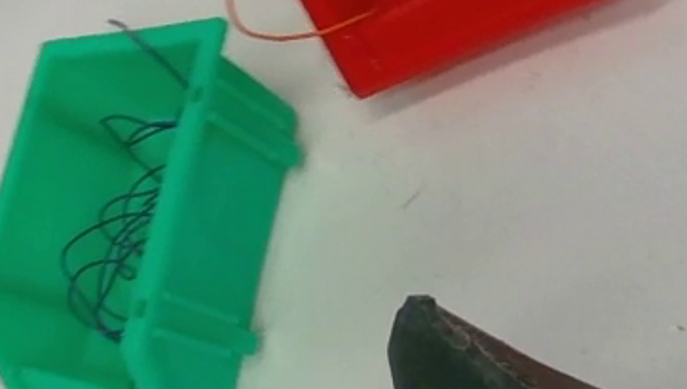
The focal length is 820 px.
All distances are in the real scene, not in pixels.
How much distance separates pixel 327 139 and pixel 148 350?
137 millimetres

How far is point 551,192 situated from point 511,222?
18 millimetres

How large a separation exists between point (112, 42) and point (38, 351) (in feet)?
0.52

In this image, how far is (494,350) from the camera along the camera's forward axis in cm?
12.2

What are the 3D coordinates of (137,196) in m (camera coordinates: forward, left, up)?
(0.418, 0.108, -0.001)

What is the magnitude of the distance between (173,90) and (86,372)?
0.15 metres

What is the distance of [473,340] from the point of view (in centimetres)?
12.4

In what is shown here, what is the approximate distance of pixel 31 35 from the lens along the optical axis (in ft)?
1.80

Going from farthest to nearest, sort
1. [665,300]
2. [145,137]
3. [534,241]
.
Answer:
1. [145,137]
2. [534,241]
3. [665,300]

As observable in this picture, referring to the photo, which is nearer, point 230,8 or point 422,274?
point 422,274

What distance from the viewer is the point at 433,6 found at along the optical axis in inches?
13.10

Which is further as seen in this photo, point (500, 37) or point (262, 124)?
point (262, 124)

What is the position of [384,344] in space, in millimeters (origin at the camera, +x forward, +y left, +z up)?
(342, -15, -61)

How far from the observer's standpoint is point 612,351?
0.30 metres

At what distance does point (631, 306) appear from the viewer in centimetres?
30.5

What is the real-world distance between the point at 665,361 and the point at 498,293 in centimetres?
6.0

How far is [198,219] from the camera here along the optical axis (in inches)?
13.16

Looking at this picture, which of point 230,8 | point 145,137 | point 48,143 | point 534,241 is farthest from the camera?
point 230,8

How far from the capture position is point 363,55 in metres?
0.34

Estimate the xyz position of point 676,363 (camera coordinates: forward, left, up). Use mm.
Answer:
(292, -106, -56)

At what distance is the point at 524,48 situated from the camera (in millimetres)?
359

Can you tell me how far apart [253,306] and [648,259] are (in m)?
0.16
